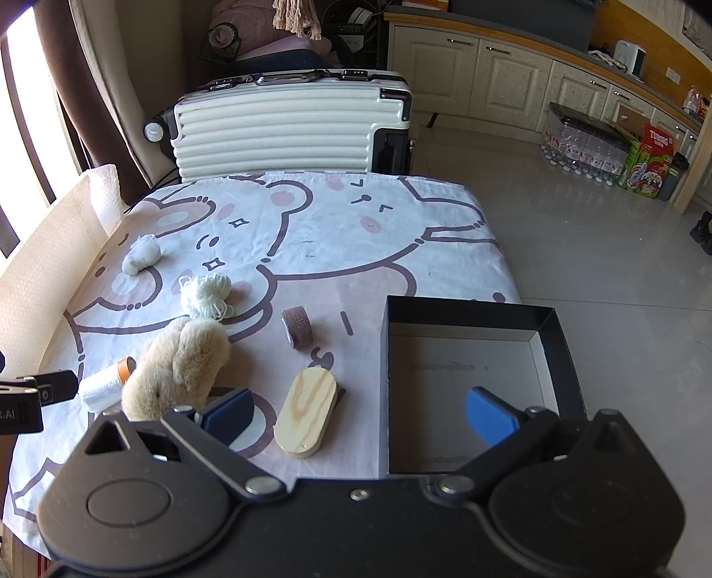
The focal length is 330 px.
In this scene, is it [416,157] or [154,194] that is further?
[416,157]

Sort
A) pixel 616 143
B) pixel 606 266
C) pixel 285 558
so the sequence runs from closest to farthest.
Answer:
pixel 285 558, pixel 606 266, pixel 616 143

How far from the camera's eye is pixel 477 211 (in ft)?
1.84

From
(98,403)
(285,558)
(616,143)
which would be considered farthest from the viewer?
(616,143)

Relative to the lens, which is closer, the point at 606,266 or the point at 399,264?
the point at 399,264

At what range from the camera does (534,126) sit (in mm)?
1211

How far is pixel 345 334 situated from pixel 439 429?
0.501 ft

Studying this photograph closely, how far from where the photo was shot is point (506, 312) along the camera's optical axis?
1.136 feet

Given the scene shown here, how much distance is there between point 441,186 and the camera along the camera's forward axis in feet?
1.97

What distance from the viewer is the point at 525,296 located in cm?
67.4

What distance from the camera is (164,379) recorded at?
0.26 metres

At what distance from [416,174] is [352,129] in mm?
491

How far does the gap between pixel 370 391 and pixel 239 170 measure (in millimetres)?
526

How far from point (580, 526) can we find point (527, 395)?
34.5cm

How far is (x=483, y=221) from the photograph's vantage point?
21.55 inches

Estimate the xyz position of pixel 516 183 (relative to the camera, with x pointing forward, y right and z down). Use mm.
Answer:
(1002, 531, -433)

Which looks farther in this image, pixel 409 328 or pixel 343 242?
pixel 343 242

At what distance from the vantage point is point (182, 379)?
0.890 ft

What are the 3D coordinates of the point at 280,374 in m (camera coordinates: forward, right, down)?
(0.351, -0.091, 0.071)

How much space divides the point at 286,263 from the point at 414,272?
179mm

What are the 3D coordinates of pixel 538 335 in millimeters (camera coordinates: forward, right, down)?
(367, 215, 32)

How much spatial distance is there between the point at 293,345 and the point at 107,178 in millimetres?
525

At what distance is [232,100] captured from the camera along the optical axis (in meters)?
0.49
